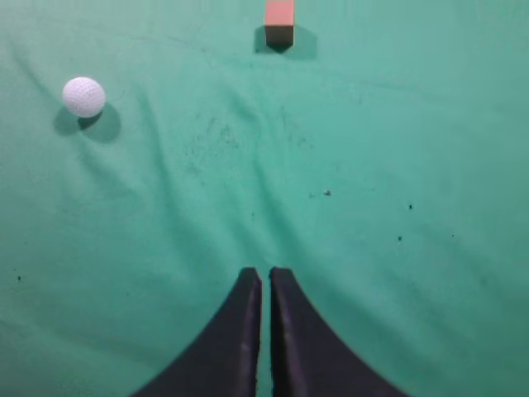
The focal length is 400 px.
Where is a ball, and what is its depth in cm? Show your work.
Location: (83, 96)
Edge pixels: (83, 77), (83, 117)
Apparent size = 117 - 77 = 40 px
Actual size ~ 4.0 cm
Depth = focal length * actual size / apparent size = 400 * 4.0 / 40 = 40.0 cm
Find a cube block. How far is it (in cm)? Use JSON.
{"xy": [279, 22], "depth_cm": 42.3}
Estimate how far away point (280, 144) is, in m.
0.41
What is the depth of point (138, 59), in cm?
45.4
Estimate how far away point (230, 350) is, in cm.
7.4
